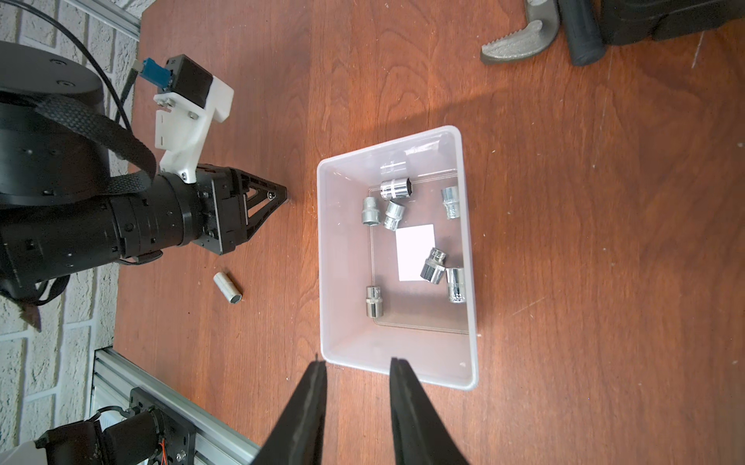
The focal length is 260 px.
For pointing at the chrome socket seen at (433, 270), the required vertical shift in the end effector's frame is down.
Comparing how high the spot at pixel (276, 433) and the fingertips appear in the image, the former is lower.
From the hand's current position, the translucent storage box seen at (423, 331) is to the right.
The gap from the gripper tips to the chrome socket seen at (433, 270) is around 13.4 centimeters.
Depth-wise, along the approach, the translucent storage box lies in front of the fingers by 10.4 centimeters.
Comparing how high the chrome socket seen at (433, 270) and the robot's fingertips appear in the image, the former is higher.
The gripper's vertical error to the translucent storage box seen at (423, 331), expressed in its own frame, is 8.9 centimeters down.
